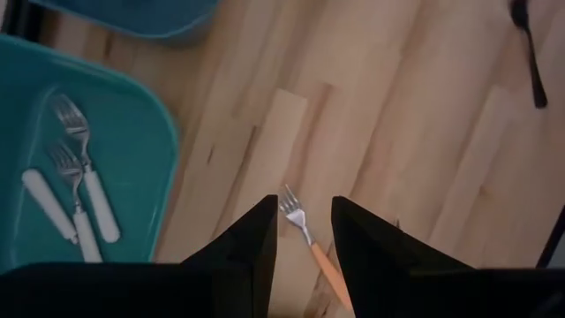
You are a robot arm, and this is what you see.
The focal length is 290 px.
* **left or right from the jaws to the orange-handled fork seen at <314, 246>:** Right.
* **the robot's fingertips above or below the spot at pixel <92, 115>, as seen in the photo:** Below.
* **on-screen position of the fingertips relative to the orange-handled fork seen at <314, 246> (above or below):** Above.
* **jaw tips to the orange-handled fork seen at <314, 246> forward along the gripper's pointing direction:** 9in.
